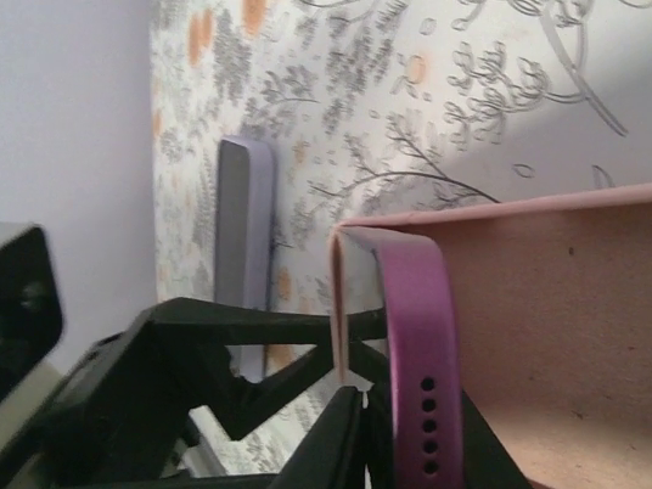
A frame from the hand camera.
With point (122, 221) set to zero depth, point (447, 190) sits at -50.7 centimeters.
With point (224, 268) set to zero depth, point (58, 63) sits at 29.2 centimeters.
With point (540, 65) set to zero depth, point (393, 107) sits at 5.9 centimeters.
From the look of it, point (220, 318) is 21.4 centimeters from the camera.
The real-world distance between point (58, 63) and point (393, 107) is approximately 56.8 centimeters.
